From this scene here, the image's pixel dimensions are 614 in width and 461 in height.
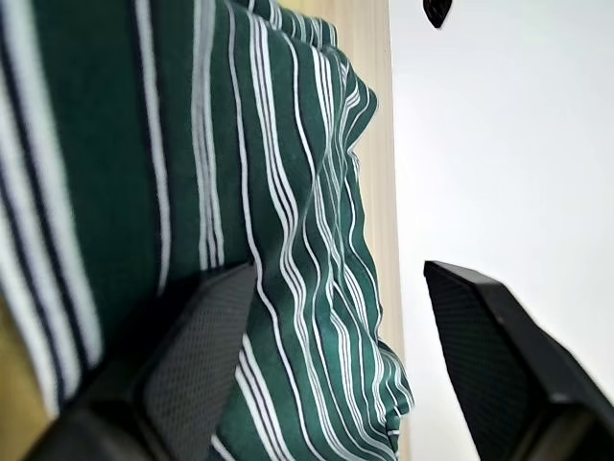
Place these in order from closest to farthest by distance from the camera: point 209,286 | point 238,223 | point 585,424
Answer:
point 585,424, point 209,286, point 238,223

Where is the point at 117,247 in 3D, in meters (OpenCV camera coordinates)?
(-0.044, 0.000, 0.066)

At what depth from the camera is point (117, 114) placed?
0.201 feet

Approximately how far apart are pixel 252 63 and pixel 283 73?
20mm

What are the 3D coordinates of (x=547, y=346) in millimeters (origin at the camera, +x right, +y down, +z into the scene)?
(48, 20, 59)

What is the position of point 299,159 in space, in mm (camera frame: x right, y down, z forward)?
(-5, -40, 134)

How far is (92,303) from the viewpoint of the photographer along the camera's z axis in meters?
0.060

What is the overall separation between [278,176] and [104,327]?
3.25 inches

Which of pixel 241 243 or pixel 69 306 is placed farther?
pixel 241 243

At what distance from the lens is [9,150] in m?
0.050

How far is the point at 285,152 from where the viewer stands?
4.97 inches

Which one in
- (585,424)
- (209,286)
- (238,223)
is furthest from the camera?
(238,223)

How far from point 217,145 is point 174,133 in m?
0.018

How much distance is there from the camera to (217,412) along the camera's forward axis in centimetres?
7.5

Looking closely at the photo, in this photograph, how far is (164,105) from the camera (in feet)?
0.233

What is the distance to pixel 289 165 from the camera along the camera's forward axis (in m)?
0.128

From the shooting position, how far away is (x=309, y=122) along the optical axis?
0.140 m

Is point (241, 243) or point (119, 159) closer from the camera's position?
point (119, 159)

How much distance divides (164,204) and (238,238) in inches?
1.30

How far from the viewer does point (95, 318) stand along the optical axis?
0.200 feet
